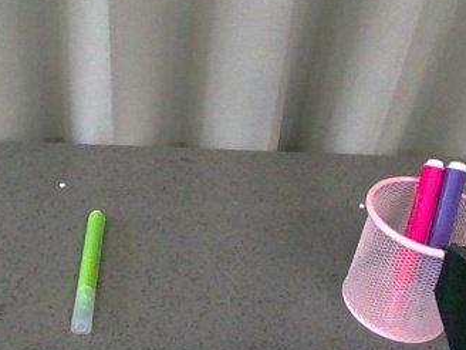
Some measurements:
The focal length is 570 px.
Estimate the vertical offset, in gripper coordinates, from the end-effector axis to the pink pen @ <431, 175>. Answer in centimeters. Down: 12.9 centimeters.
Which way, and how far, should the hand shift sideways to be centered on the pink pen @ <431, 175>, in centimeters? Right: 17.3 centimeters.
